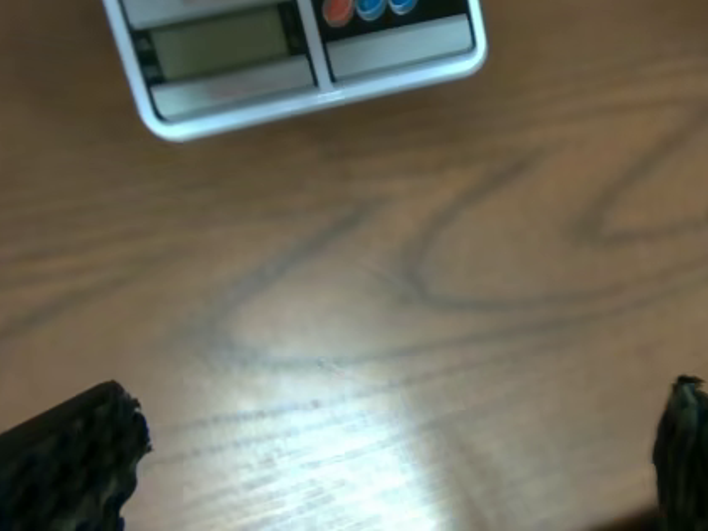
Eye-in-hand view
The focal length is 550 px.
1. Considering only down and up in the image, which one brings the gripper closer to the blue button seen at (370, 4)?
Up.
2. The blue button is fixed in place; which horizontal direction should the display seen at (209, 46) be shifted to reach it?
Right.
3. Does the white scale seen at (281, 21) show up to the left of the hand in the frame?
Yep.
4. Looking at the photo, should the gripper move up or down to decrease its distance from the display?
Up.
